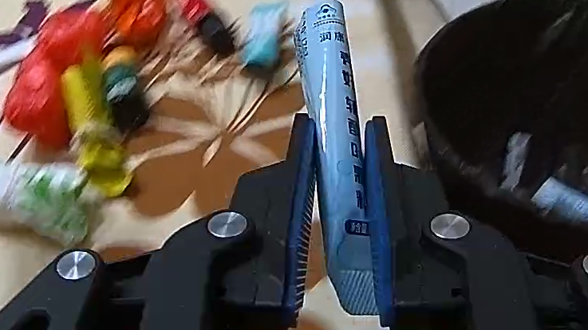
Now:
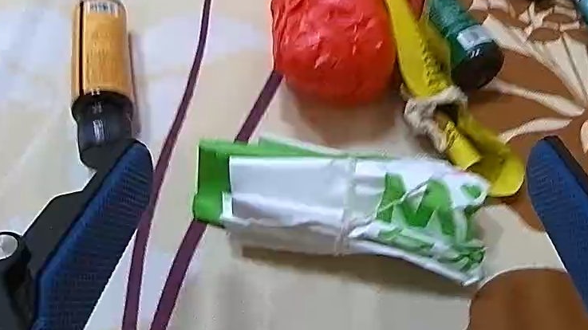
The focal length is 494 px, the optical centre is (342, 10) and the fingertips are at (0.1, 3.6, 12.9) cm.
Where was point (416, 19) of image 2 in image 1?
[92, 82]
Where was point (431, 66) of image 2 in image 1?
[89, 113]
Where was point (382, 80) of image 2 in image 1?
[56, 125]
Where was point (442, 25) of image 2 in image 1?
[105, 84]
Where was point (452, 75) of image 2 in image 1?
[109, 118]
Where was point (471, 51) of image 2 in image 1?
[113, 99]
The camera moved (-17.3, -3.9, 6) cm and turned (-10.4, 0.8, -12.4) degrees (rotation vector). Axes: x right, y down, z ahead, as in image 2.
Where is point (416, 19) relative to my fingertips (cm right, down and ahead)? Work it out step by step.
In image 1: (92, 82)
Lens distortion: too large to triangulate
Depth by eye ≈ 18.2 cm
Right of the camera = (x − centre x) × depth ÷ focal length = (416 − 342) × 18.2 ÷ 494 = 2.7 cm
Down from the camera = (y − centre y) × depth ÷ focal length = (19 − 10) × 18.2 ÷ 494 = 0.3 cm
Offset = (right, down, depth) − fingertips = (2.7, 0.3, 18.2) − (0.1, 3.6, 12.9) = (2.6, -3.3, 5.3) cm
Is that point where the fingertips would close? no
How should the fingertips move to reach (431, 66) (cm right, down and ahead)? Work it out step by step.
In image 1: (89, 113)
Lens distortion: too large to triangulate
Depth by eye ≈ 17.4 cm
Right of the camera = (x − centre x) × depth ÷ focal length = (431 − 342) × 17.4 ÷ 494 = 3.1 cm
Down from the camera = (y − centre y) × depth ÷ focal length = (66 − 10) × 17.4 ÷ 494 = 2.0 cm
Offset = (right, down, depth) − fingertips = (3.1, 2.0, 17.4) − (0.1, 3.6, 12.9) = (3.0, -1.6, 4.5) cm
Is that point where the fingertips would close? no
